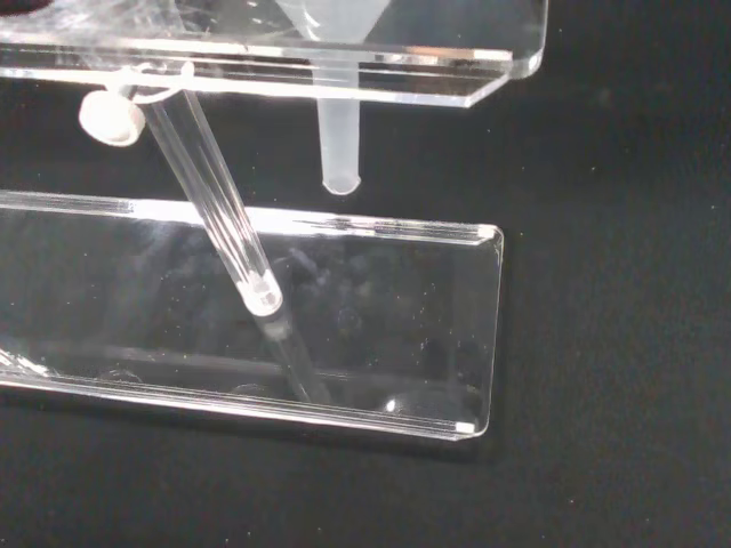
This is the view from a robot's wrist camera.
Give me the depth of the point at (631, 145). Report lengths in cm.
Approx. 33.1 centimeters
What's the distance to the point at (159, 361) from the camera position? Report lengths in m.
Approx. 0.297 meters
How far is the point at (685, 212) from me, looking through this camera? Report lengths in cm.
Approx. 30.9 centimeters
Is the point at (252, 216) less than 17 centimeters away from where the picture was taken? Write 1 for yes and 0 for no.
0
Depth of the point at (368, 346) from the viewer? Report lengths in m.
Approx. 0.290 meters
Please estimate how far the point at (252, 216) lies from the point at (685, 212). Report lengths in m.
Approx. 0.195 meters
